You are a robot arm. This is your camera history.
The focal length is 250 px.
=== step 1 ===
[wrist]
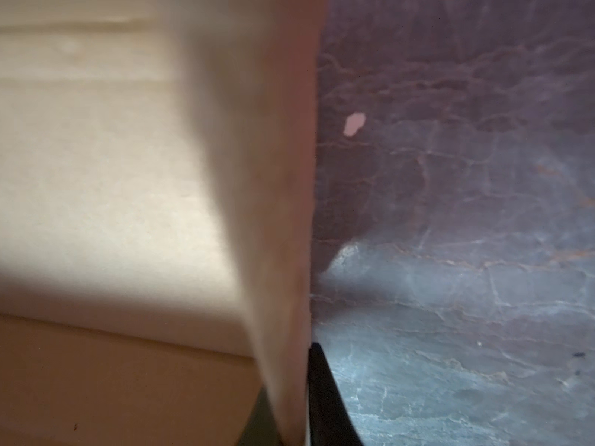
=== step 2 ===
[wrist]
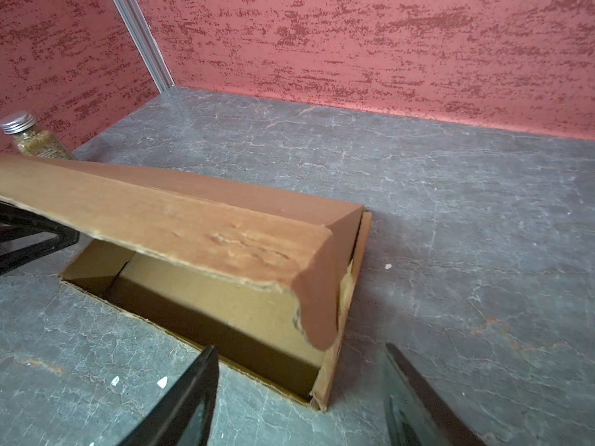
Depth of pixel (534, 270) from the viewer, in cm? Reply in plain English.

The distance between the lens and pixel (534, 270) is 24.7 centimeters.

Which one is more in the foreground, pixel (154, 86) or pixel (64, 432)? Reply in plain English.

For pixel (154, 86) versus pixel (64, 432), closer to the camera is pixel (64, 432).

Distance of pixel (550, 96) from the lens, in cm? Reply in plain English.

Pixel (550, 96) is at a depth of 34.7 centimeters.

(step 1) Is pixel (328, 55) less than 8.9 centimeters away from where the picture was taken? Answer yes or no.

yes

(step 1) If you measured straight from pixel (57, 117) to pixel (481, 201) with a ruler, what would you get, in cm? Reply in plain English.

The actual distance between pixel (57, 117) and pixel (481, 201) is close to 14.0 centimeters.

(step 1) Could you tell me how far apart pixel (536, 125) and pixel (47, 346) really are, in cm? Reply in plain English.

From pixel (536, 125) to pixel (47, 346) it is 26.2 centimeters.

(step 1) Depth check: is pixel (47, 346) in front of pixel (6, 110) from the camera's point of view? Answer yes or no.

no

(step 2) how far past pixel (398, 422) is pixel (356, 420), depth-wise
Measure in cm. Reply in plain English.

The additional distance from the camera to pixel (356, 420), beyond pixel (398, 422), is 11.5 centimeters.

